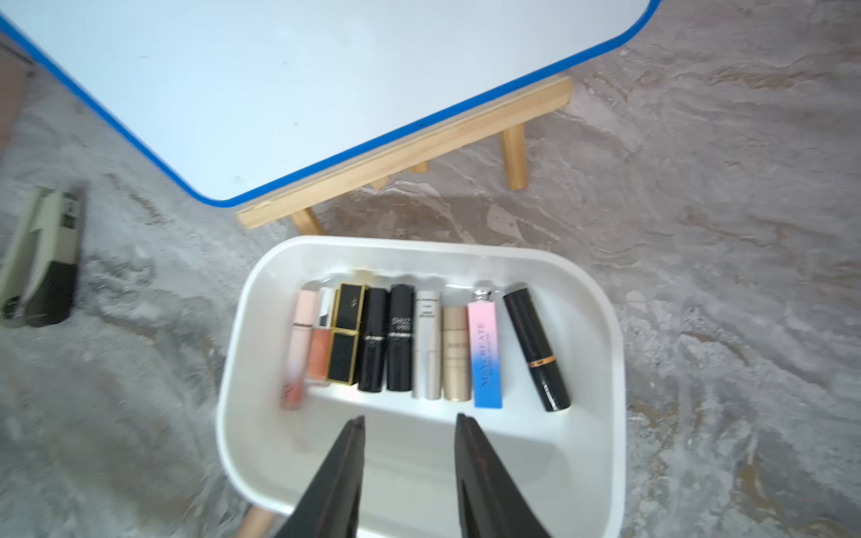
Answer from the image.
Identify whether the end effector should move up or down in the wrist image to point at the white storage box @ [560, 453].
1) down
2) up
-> 1) down
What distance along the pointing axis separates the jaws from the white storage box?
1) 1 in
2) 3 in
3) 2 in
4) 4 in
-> 2) 3 in
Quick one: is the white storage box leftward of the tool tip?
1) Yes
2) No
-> 2) No
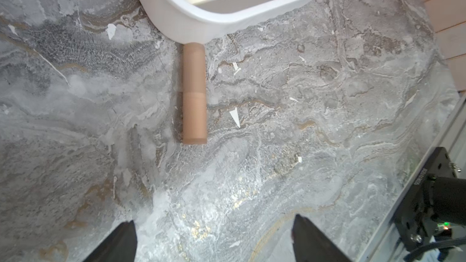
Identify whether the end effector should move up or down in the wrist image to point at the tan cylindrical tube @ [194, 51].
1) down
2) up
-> 2) up
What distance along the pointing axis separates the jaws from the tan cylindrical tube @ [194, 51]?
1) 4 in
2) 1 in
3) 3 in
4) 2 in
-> 1) 4 in
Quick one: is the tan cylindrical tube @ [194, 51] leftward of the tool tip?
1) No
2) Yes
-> 2) Yes
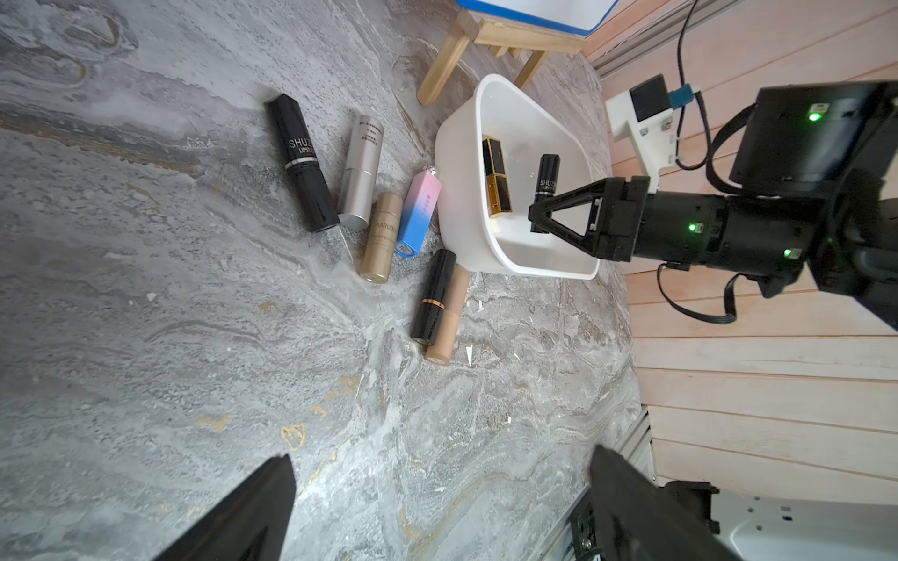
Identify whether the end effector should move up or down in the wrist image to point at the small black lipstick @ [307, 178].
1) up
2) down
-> 1) up
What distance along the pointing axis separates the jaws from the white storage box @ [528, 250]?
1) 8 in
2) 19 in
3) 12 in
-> 3) 12 in
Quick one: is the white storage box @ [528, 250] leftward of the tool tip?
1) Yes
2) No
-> 2) No
